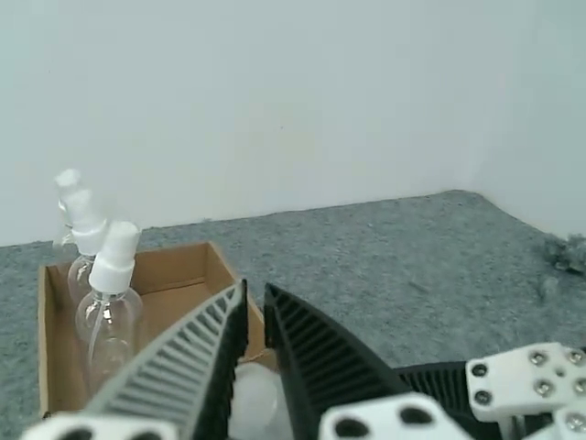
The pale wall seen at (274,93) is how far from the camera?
52.5 cm
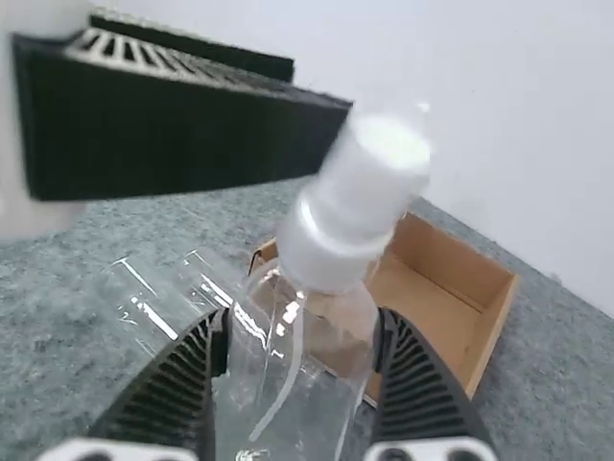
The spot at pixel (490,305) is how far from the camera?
36.3 cm
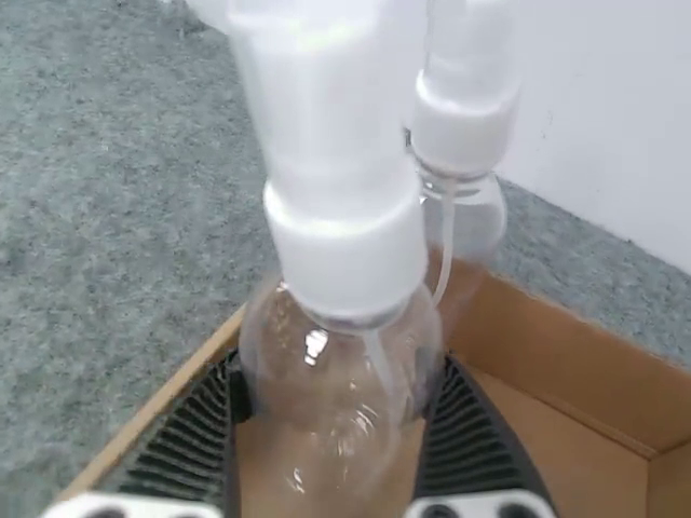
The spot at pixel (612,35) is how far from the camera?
22.4 cm
